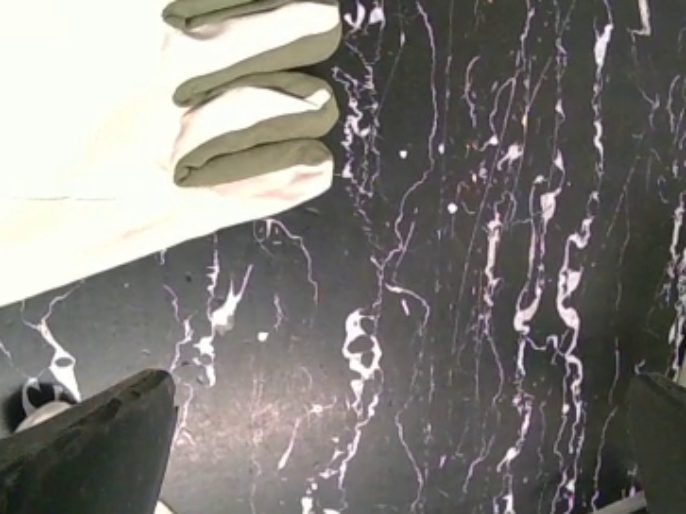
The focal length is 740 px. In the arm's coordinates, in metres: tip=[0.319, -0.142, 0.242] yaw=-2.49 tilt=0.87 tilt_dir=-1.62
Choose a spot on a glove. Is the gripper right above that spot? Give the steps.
Glove: pixel (16, 116)
Where the gripper would land: (98, 237)
Offset right in the image ≈ -0.028 m
Offset up in the image ≈ 0.051 m
Image right, in the arm's axes = (cos(yaw), sin(yaw)) = (cos(-2.49), sin(-2.49)) = (-0.795, -0.606)
Image up, in the arm's axes = (-sin(yaw), cos(yaw)) = (0.606, -0.795)
Move = offset right · image right + offset up · image up = -0.028 · (-0.795, -0.606) + 0.051 · (0.606, -0.795) = (0.053, -0.024) m
New position = tip + move = (0.319, -0.142) + (0.053, -0.024) = (0.372, -0.166) m
Distance to move = √(0.053² + (-0.024)²) = 0.058 m
Lined up (within 0.02 m)? 0.058 ≥ 0.02, so no
